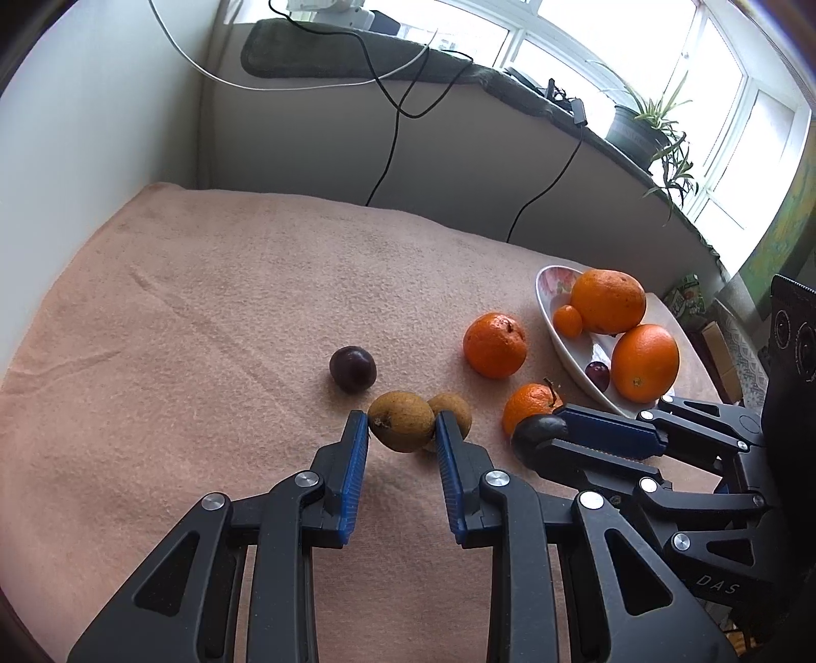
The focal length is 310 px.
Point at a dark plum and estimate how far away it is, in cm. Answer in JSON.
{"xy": [352, 366], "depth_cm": 15.0}
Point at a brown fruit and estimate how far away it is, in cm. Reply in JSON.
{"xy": [401, 419], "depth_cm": 11.5}
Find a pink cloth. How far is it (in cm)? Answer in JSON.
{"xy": [168, 374], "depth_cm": 12.6}
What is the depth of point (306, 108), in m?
0.304
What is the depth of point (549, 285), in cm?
25.3
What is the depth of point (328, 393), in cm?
15.3
